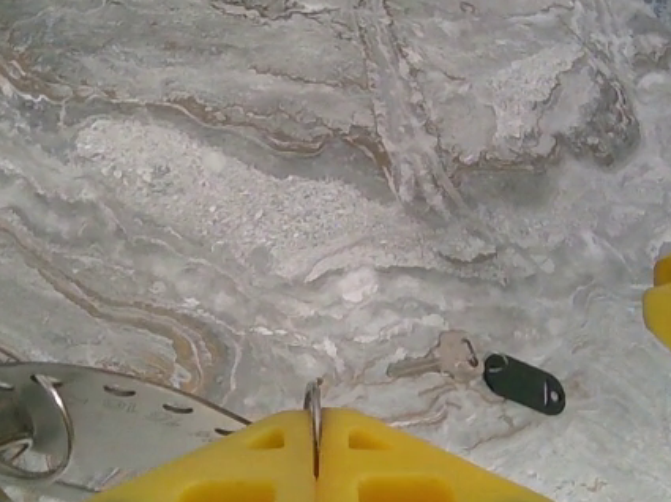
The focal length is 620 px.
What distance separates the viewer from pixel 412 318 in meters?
0.309

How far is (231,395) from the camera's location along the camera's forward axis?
0.255 metres

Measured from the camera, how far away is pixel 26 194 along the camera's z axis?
25.5cm

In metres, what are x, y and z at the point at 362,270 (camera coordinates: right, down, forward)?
(0.013, 0.009, 0.310)

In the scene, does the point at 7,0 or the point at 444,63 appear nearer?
the point at 7,0

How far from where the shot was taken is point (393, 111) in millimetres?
371

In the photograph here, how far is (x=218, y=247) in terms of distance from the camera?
28.2cm

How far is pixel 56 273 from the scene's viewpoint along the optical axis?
0.808 feet

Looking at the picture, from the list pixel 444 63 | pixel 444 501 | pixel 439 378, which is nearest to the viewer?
pixel 444 501

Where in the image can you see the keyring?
(316,400)

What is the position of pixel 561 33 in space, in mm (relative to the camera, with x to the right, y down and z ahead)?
(179, -173, 490)

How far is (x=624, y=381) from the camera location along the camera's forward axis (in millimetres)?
349

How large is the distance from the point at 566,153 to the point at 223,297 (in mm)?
266

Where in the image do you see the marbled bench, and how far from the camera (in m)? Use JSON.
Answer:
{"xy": [264, 152], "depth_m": 0.317}

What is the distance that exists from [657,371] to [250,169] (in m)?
0.256

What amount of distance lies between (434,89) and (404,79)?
0.071 ft

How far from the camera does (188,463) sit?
74 mm

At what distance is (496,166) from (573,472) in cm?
17.7

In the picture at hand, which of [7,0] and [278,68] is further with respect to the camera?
[278,68]
